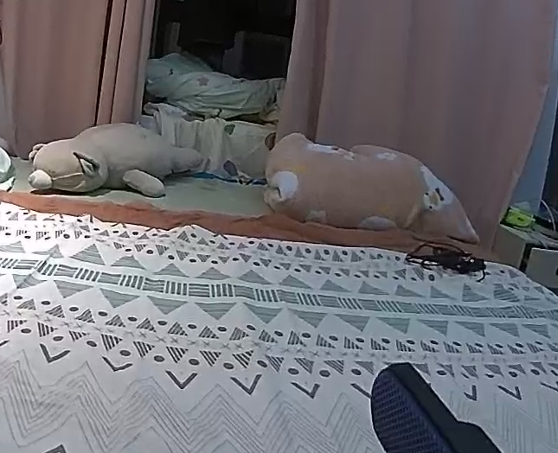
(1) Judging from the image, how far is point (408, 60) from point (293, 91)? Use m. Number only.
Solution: 0.474
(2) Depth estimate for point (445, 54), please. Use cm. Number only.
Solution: 193.0
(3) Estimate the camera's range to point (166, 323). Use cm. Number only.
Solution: 73.6
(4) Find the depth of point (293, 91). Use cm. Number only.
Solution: 191.3
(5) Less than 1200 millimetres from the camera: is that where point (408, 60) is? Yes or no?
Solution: no
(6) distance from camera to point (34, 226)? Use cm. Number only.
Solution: 102.3
